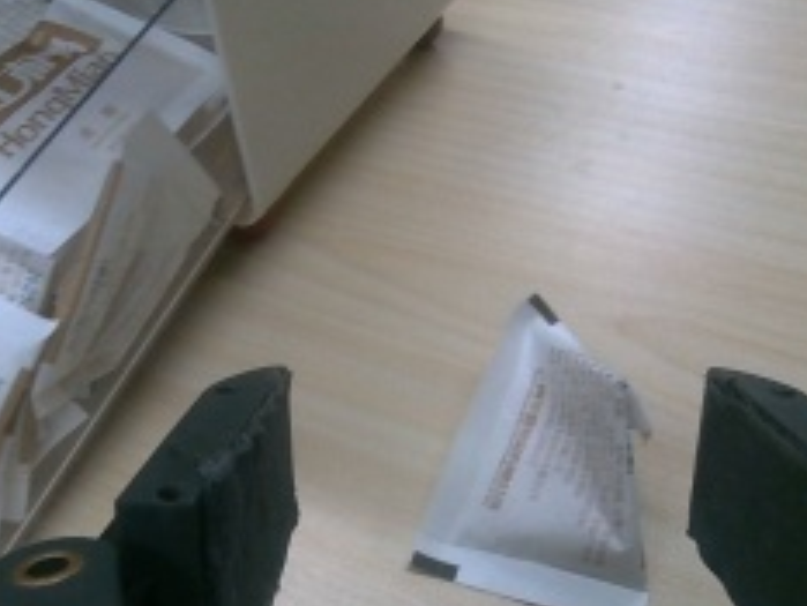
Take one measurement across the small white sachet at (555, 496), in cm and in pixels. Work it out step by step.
Physical size ≈ 5.0 cm
Endpoints: (525, 599), (595, 364)
Size in pixels = √((595 - 525)² + (599 - 364)²) = 245 px
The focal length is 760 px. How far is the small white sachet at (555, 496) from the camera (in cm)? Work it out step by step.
Depth = focal length · physical size / size in pixels = 760 · 5.0 / 245 = 15.5 cm
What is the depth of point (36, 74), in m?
0.17
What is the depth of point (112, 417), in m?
0.18
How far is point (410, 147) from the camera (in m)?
0.25
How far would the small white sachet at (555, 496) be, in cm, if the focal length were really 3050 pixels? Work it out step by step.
Depth = focal length · physical size / size in pixels = 3050 · 5.0 / 245 = 62.2 cm
